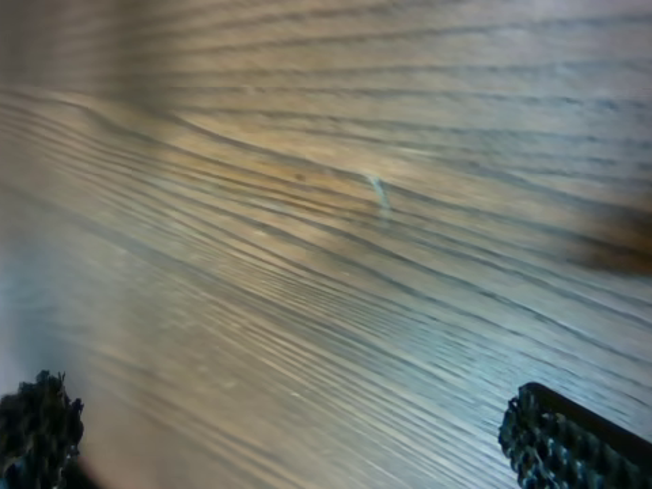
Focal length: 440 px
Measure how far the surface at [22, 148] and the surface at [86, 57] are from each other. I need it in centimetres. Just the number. 11.5
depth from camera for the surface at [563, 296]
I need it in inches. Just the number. 4.8
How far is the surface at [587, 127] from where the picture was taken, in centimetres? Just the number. 10.8
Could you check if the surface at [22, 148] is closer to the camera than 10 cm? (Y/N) N
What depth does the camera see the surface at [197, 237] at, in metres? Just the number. 0.205
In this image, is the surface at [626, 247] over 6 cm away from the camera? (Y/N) Y
